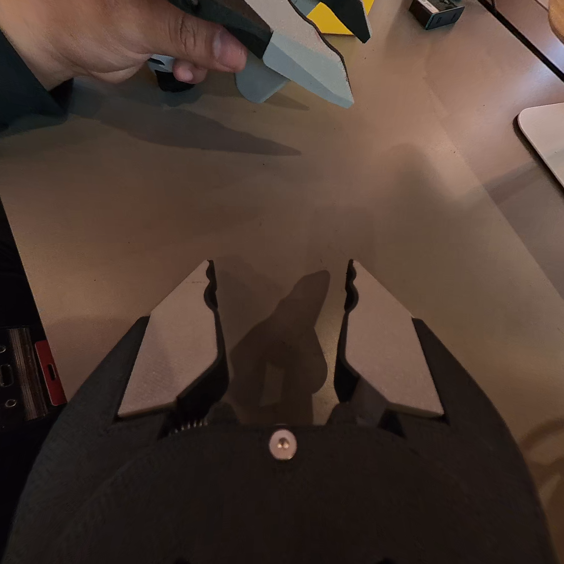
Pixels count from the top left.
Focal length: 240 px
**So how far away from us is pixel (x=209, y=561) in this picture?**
0.04 m

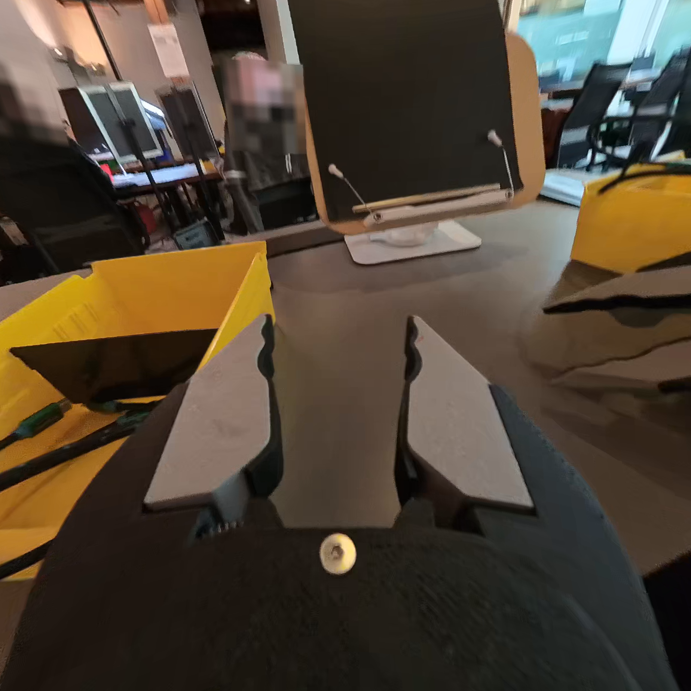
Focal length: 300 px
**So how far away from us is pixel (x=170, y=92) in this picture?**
1.44 m

